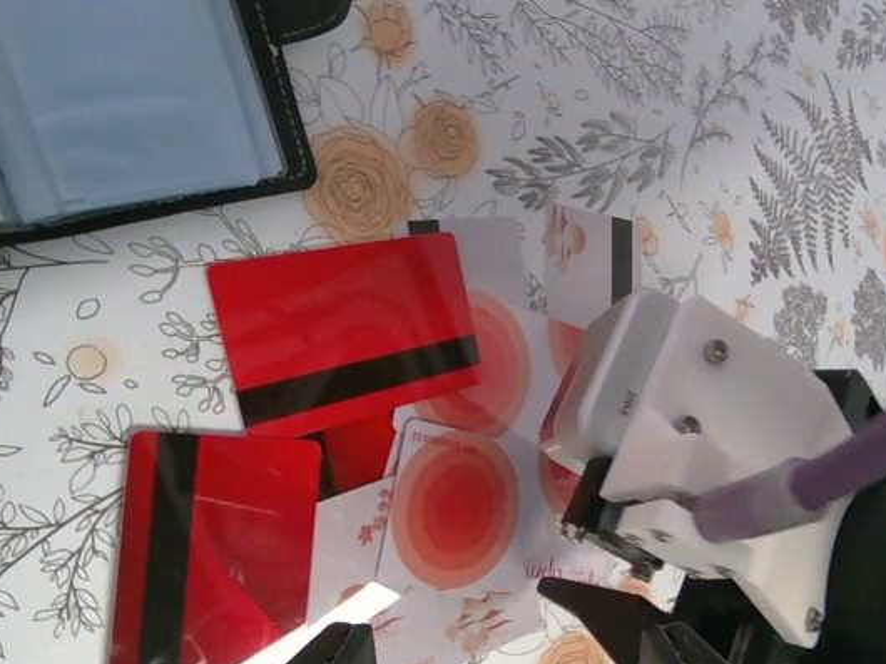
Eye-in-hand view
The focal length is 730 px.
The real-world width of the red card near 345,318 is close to 5.3 cm.
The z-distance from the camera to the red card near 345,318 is 22.8 cm.
